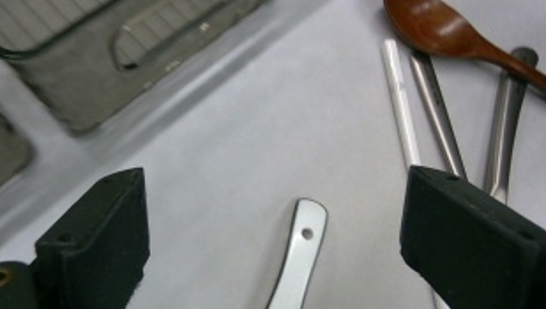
**How far does the camera sit from the white spoon at (287, 292) in centimeters? No need to be exact. Number only.**
18

**For this image, determine the depth of point (292, 226). Use centimeters. No need to be exact. Number only.**
19

**How far off is point (50, 202) from whoever took this picture in centimeters? No need to be exact. Number only.**
18

**Distance from camera: which is greater, point (308, 253) or point (453, 168)?**
point (453, 168)

**How far does the camera sit from point (101, 43) in centimeters? No need to be exact. Number only.**
14

**Given point (527, 103) and point (13, 205), return the one closer to the camera.**
point (13, 205)

